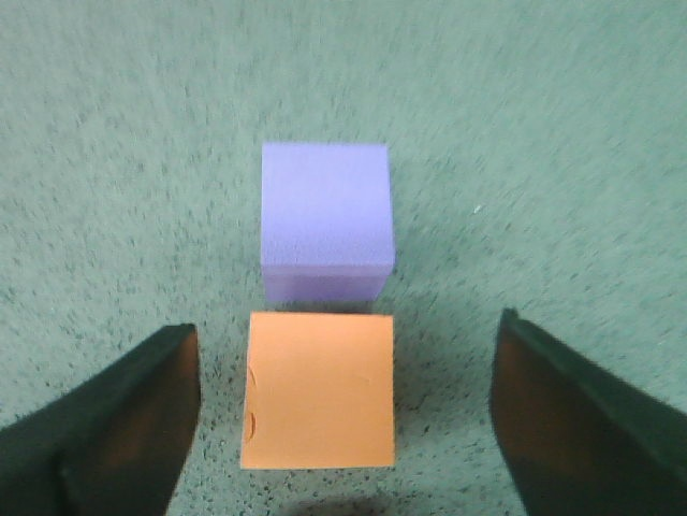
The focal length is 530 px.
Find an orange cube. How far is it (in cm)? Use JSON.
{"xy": [320, 368], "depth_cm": 21.8}
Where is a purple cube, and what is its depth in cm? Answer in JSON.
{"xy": [327, 225], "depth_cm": 24.0}
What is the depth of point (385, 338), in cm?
22.4
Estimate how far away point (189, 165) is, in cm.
31.2
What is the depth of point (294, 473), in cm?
25.6
